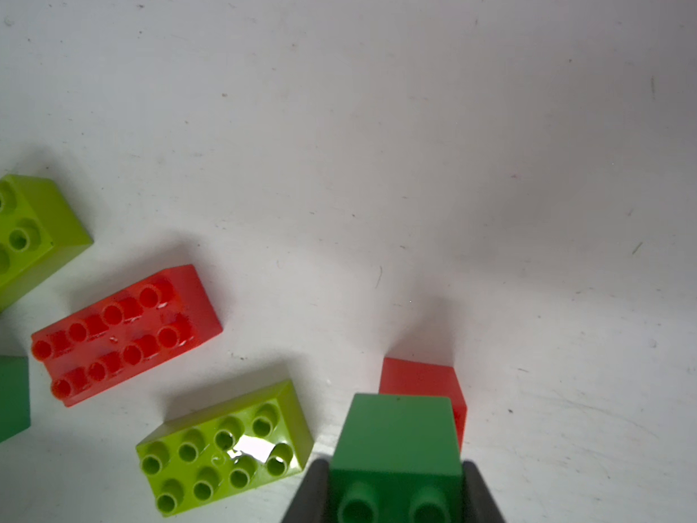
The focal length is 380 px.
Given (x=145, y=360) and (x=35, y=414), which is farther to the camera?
(x=35, y=414)

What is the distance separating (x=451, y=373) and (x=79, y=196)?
0.18 meters

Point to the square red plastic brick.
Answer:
[419,380]

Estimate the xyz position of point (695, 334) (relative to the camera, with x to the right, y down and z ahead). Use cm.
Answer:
(15.2, 3.0, 14.9)

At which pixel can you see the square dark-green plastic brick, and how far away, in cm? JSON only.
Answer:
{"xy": [394, 434], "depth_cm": 9.2}

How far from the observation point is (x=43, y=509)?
0.652 feet

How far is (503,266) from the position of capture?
158mm

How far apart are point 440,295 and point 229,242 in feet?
0.31

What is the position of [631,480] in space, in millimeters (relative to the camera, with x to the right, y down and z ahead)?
(130, 93, 158)

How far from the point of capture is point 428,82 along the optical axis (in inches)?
6.17

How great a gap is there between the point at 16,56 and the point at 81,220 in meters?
0.07

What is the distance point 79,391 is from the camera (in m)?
0.17

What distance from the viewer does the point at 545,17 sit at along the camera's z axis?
0.487 feet

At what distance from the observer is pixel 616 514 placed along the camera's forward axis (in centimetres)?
16.0

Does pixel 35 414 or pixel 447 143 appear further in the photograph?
pixel 35 414

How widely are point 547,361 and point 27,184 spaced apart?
0.23 m

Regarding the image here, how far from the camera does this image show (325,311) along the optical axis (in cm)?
17.1

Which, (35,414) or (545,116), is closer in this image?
(545,116)

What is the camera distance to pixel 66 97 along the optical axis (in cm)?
17.8
